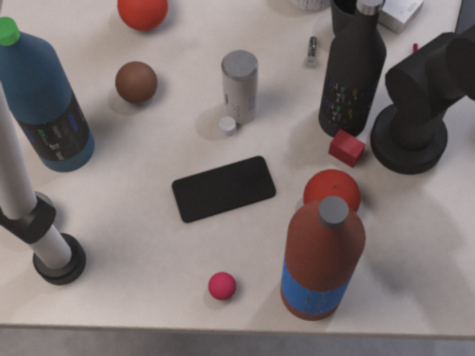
At what distance from the camera does the box at <399, 13> appear?
about 46.1 in
What distance separates the phone at <223, 189> from the camera?
about 42.2 in
How far into the scene is the bottle at <43, 99>, counting from the camera?
about 35.9 in
If I drew a straight line from the spot at pixel <403, 259> to the phone at <223, 189>, how long would it be?
about 11.1 in
closer to camera: the spot at pixel <251, 68> or the spot at pixel <52, 40>?
the spot at pixel <251, 68>
